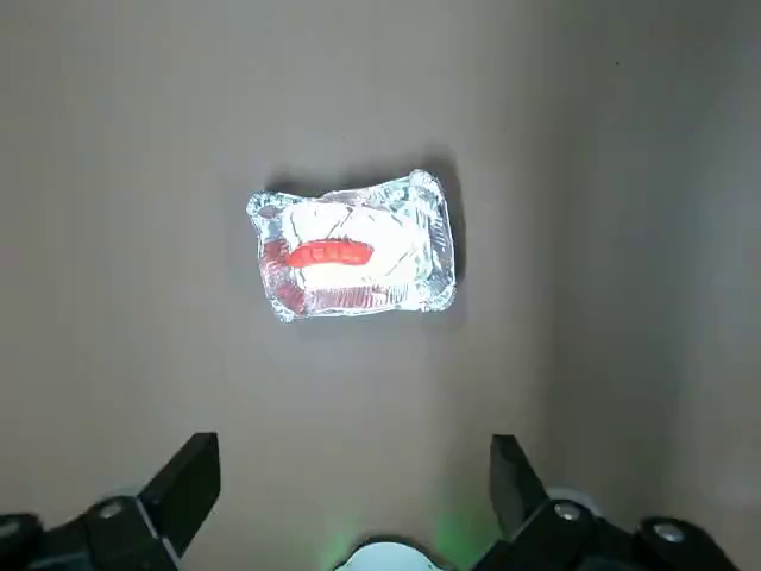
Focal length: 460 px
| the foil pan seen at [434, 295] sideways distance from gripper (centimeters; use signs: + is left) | -6.1 |
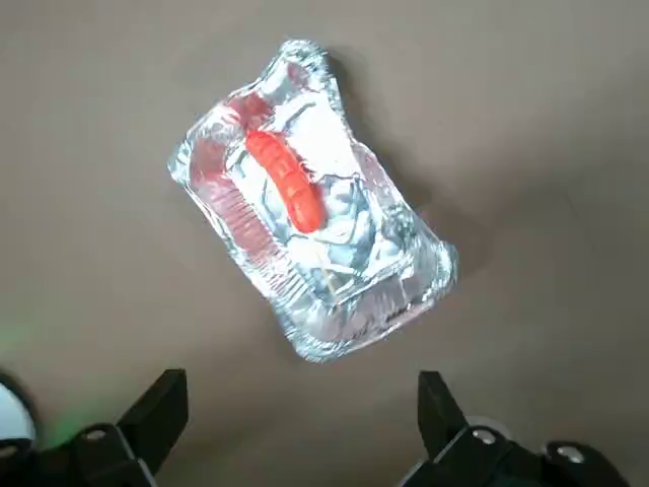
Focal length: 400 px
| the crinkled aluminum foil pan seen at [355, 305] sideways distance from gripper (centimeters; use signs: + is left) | -3.1 |
